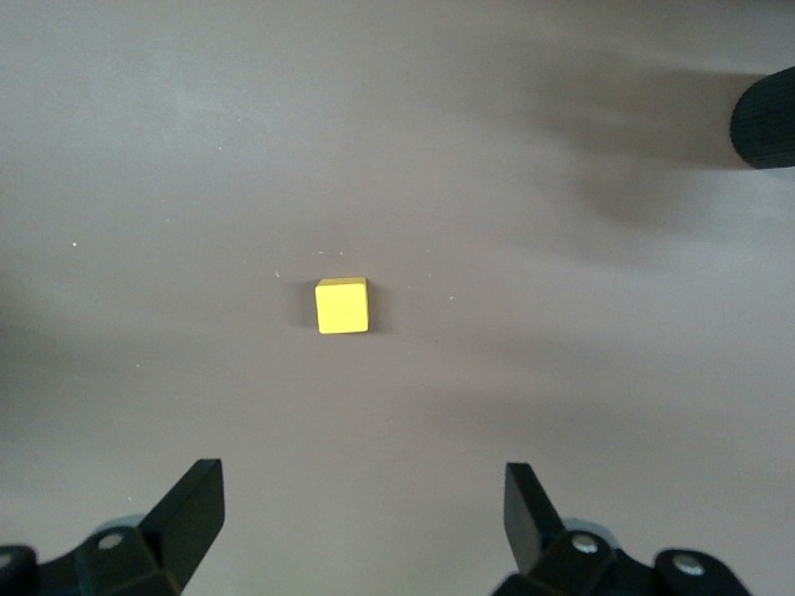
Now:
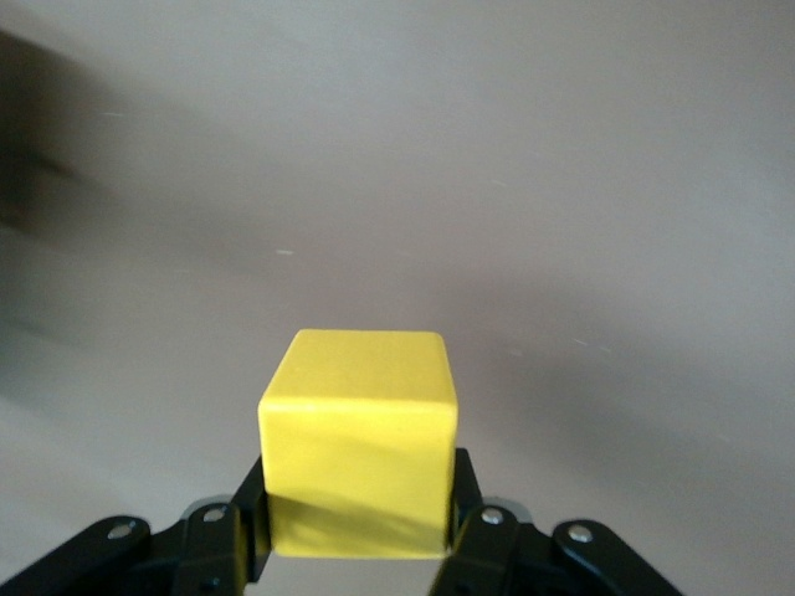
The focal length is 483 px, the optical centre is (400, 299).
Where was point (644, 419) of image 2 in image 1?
[393, 303]
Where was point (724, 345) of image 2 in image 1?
[426, 230]
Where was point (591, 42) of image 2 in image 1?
[255, 38]
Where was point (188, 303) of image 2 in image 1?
[13, 310]
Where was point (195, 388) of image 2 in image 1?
[39, 383]
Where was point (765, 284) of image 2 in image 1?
[435, 177]
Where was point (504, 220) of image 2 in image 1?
[238, 177]
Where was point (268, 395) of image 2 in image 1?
moved
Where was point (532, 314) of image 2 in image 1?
[283, 244]
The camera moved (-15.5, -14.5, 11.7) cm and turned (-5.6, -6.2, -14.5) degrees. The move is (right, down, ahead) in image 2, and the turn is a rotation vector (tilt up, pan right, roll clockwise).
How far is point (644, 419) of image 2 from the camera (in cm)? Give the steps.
In image 1: (393, 303)
Lens distortion: small
With the camera's turn undone = (393, 303) rotated by (5.6, 6.2, 14.5) degrees = (450, 261)
Disparity in x = 450 - 644 = -194 px
Pixels from centre = 450 - 400 = 50 px
Depth = (focal length * move right - pixels from centre * move ahead) / disparity = (483 * (-15.5) - 50 * 11.7) / (-194) = (-7486.5 - 585) / (-194) = -8071.5 / (-194) = 41.6 cm
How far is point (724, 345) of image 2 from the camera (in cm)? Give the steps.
In image 1: (426, 230)
Lens distortion: small
With the camera's turn undone = (426, 230) rotated by (5.6, 6.2, 14.5) degrees = (503, 196)
Disparity in x = 503 - 724 = -221 px
Pixels from centre = 503 - 400 = 103 px
Depth = (focal length * move right - pixels from centre * move ahead) / disparity = (483 * (-15.5) - 103 * 11.7) / (-221) = (-7486.5 - 1205.1) / (-221) = -8691.6 / (-221) = 39.3 cm
